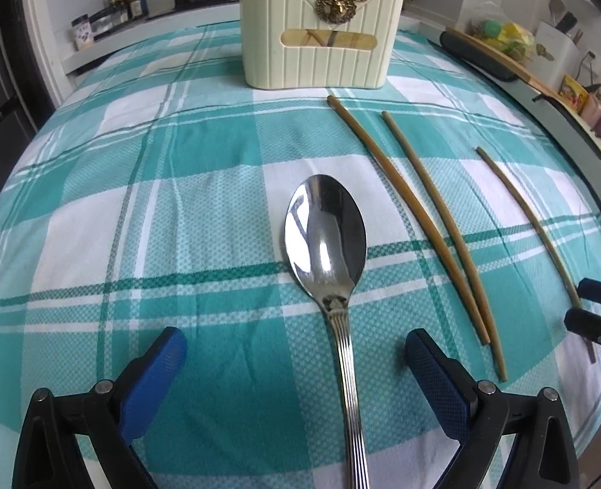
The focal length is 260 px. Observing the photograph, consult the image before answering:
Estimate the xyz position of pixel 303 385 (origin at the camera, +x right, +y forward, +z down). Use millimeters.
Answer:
(1, 99, 59)

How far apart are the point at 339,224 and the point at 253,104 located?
0.518 feet

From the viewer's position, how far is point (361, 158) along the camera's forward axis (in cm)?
17.7

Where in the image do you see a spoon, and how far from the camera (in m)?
(326,246), 0.124 m

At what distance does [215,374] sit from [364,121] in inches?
8.51

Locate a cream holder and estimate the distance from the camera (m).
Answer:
(321, 37), 0.192 m

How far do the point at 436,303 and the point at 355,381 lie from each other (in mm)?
58

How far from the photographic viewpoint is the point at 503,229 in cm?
15.4

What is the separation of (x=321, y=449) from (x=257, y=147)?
184mm

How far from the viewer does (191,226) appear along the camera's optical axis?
13.9 cm

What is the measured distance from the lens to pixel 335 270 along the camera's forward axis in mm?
121

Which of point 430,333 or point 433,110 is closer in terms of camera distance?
point 430,333

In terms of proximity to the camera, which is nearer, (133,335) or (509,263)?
(133,335)

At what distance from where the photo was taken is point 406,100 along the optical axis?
0.809ft

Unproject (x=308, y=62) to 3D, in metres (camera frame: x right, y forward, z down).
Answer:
(0.009, 0.214, -0.179)

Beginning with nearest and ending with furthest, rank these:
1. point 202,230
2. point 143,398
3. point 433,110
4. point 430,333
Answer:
point 143,398
point 430,333
point 202,230
point 433,110

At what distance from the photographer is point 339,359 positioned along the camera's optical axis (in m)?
0.105

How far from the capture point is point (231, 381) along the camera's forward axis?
0.098m

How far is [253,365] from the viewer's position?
0.336ft
